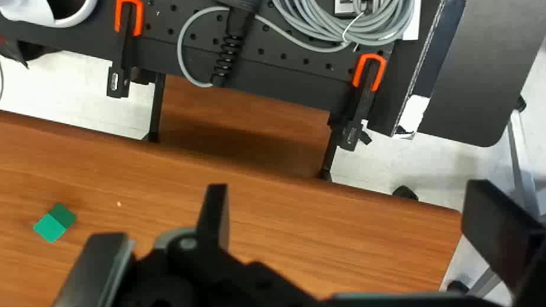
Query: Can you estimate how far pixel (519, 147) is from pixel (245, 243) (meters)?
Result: I get 0.885 m.
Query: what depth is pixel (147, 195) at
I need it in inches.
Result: It's 20.4 in away.
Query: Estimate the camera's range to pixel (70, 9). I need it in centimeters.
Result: It's roughly 47.1 cm from the lens.
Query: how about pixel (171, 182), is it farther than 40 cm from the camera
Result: yep
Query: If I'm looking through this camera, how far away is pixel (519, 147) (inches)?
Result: It's roughly 43.6 in from the lens.
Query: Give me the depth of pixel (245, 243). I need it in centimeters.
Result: Pixel (245, 243) sits about 53.6 cm away.
